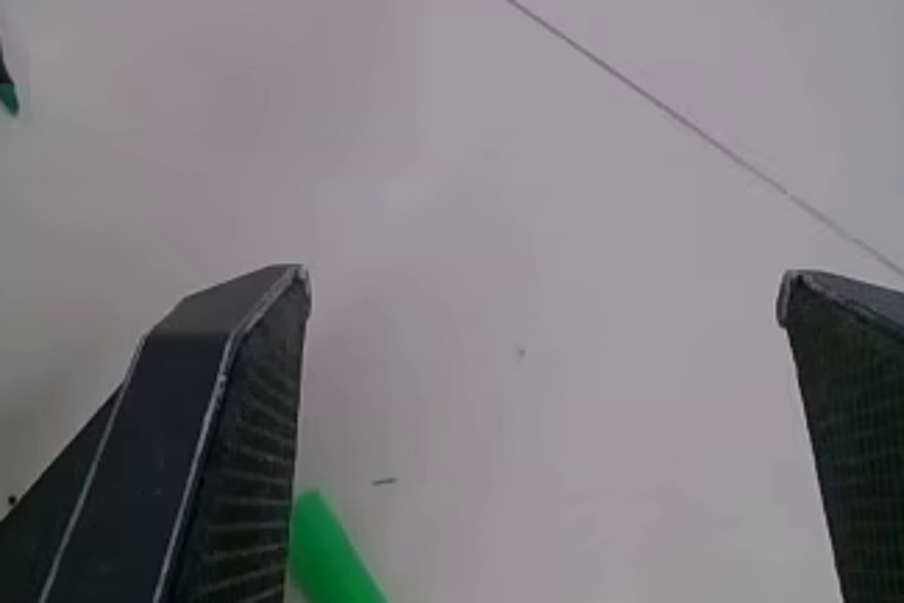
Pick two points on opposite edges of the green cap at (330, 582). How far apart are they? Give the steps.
True size ≈ 1.2 cm
Endpoints: (304, 598), (366, 562)
Size in the image = √((366 - 304)² + (598 - 562)²) = 72 px
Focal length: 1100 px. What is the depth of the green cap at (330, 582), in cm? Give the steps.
Distance = focal length × true size / size in the image = 1100 × 1.2 / 72 = 18.3 cm
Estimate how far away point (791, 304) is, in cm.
10.2
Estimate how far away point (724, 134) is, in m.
0.344
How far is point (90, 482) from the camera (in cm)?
6.6
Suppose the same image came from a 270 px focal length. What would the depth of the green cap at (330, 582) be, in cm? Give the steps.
Distance = focal length × true size / size in the image = 270 × 1.2 / 72 = 4.5 cm
